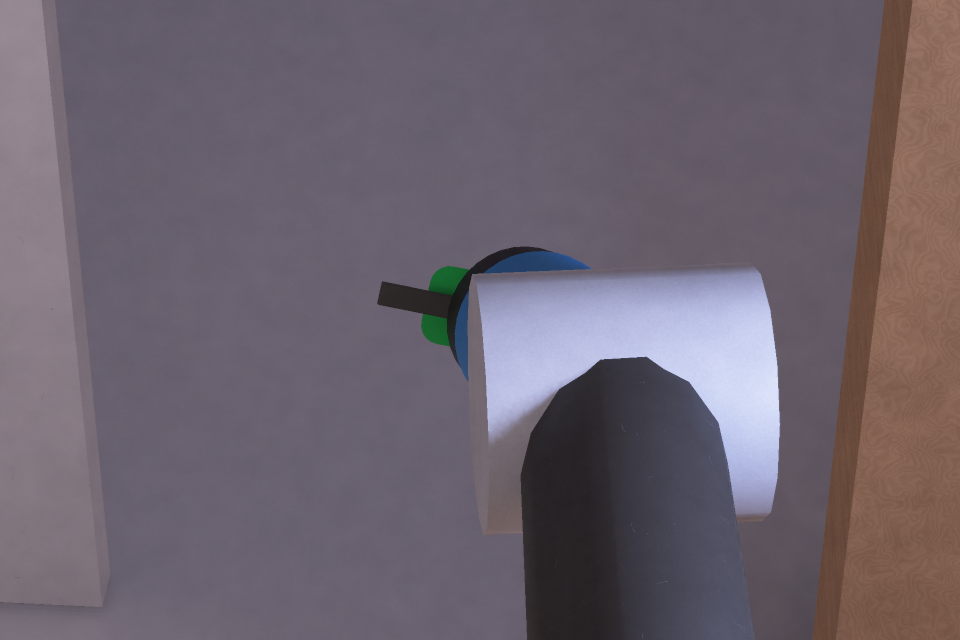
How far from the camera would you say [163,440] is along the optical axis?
2688 mm

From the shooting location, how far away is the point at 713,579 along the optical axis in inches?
32.57

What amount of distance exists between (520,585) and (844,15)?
1.06 meters

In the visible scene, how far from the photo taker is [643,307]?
3.065 feet

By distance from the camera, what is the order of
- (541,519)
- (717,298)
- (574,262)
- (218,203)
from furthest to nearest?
(218,203) > (574,262) > (717,298) > (541,519)

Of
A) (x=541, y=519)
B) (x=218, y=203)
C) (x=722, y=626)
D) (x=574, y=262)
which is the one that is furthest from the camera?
(x=218, y=203)

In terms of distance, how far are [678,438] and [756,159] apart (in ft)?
7.25

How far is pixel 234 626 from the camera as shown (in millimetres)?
2487

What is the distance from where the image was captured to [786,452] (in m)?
2.68

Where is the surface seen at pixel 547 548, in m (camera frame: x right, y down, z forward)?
(0.021, 0.070, 0.856)

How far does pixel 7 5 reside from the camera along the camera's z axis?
2121 mm

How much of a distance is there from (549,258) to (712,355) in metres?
0.16

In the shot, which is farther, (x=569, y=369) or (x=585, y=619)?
(x=569, y=369)

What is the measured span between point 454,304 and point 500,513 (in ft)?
0.65

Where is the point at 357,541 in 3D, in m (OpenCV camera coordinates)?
(-0.112, 0.203, 2.577)

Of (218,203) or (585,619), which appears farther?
(218,203)

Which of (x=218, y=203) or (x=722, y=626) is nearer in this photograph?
(x=722, y=626)

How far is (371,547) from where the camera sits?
8.434ft

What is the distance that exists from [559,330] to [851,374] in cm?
88.7

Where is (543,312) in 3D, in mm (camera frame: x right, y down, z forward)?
(21, -2, 932)

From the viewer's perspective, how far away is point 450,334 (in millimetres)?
1123

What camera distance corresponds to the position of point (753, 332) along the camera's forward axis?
930 millimetres

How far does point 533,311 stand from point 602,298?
0.02 m
